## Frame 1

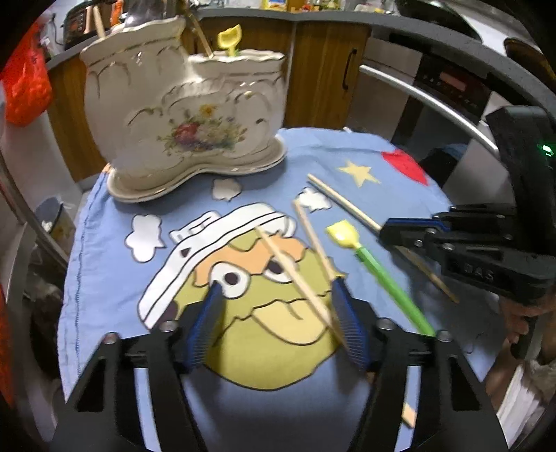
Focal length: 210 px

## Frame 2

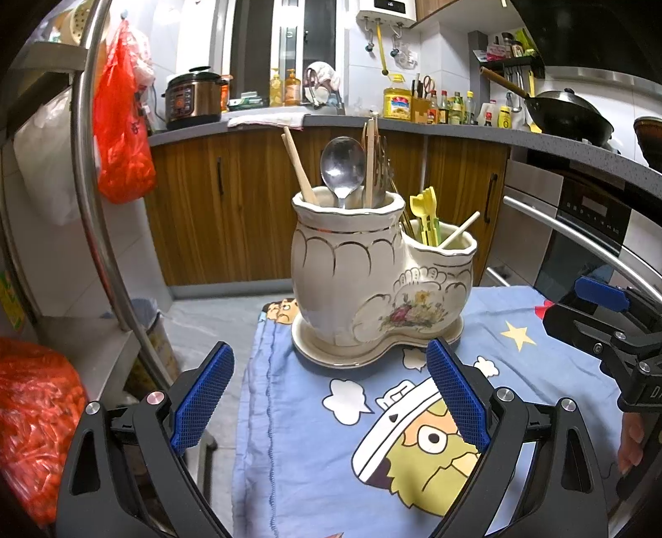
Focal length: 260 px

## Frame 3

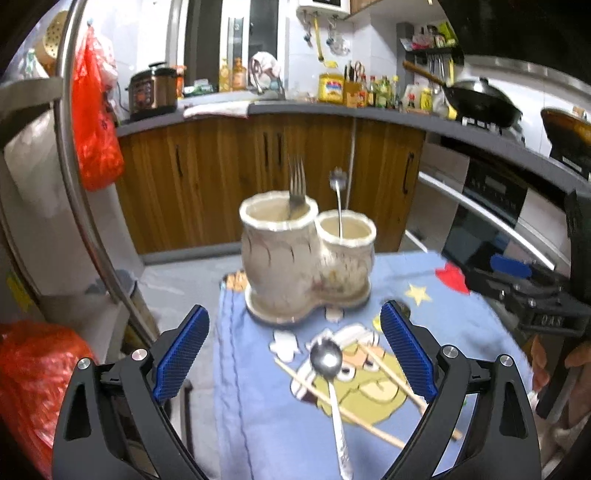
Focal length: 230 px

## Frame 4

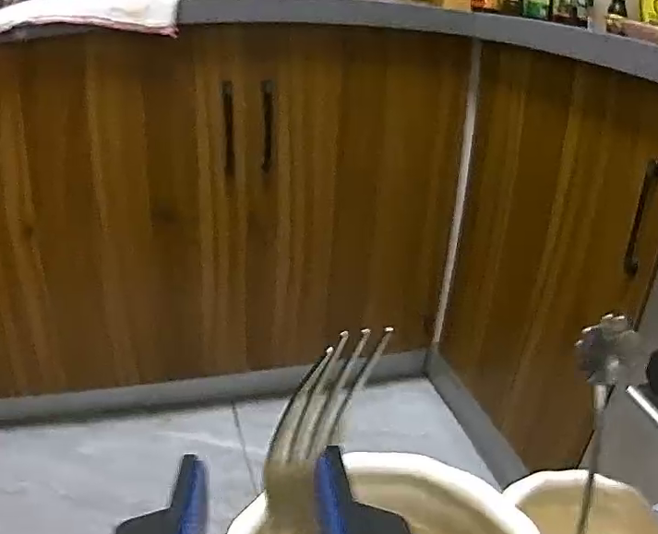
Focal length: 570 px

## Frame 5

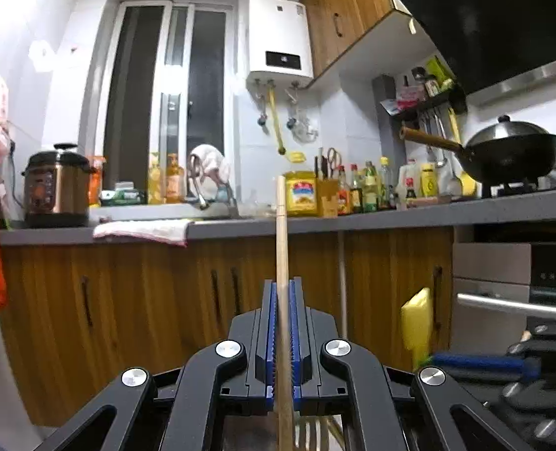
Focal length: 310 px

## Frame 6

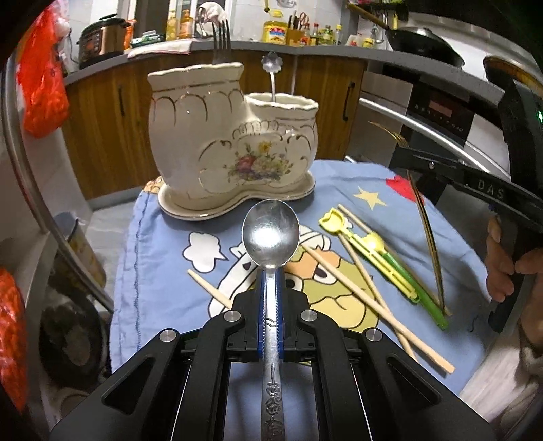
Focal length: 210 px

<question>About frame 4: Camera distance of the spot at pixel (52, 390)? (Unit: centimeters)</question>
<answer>Around 97.4 centimeters.</answer>
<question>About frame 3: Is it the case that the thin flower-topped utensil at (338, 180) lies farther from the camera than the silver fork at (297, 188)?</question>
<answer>Yep</answer>
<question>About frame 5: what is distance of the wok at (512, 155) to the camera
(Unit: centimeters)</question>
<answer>I'd estimate 59.0 centimeters.</answer>
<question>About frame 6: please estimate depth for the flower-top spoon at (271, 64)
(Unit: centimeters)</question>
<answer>About 20.3 centimeters.</answer>
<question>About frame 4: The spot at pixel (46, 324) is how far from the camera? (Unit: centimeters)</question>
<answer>Looks like 90.9 centimeters.</answer>
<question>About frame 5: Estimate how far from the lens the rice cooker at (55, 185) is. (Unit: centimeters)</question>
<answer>Estimated at 80.0 centimeters.</answer>
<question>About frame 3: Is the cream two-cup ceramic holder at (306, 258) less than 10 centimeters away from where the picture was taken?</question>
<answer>Nope</answer>
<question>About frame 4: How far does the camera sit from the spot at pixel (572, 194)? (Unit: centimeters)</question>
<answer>Close to 75.7 centimeters.</answer>
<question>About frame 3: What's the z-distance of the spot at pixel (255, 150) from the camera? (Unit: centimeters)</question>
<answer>Close to 95.0 centimeters.</answer>
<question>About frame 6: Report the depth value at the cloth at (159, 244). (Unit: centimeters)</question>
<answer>Approximately 18.1 centimeters.</answer>
